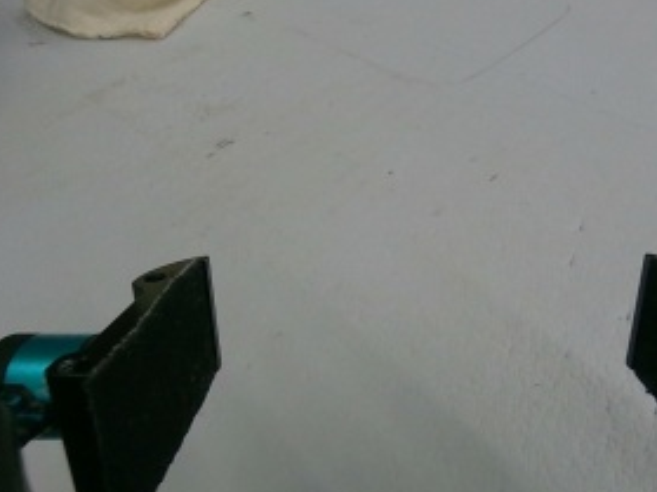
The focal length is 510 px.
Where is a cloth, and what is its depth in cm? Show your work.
Location: (118, 5)
Opposite edges: (27, 10), (194, 10)
Size in pixels = 194 - 27 = 167 px
Real size ≈ 11.4 cm
Distance from the camera = focal length · real size / size in pixels = 510 · 11.4 / 167 = 34.8 cm
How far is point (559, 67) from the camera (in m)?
0.28
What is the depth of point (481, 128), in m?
0.24
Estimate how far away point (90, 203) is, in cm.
22.2
